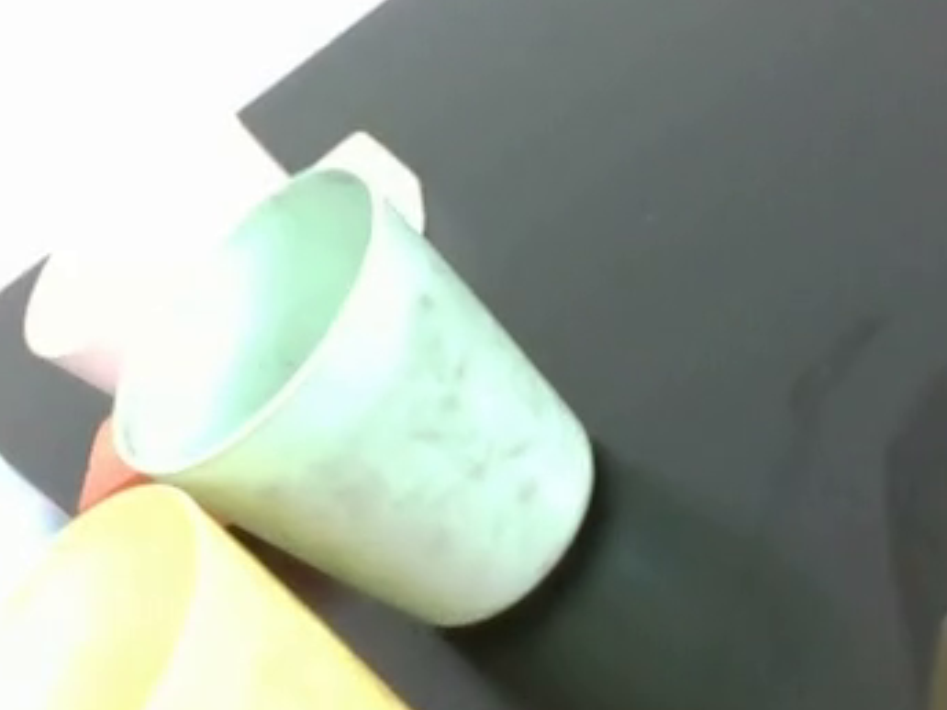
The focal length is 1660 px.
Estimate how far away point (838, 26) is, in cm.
41.7
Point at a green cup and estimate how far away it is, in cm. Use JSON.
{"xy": [370, 400], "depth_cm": 32.2}
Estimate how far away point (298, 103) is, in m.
0.619
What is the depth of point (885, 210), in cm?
36.2
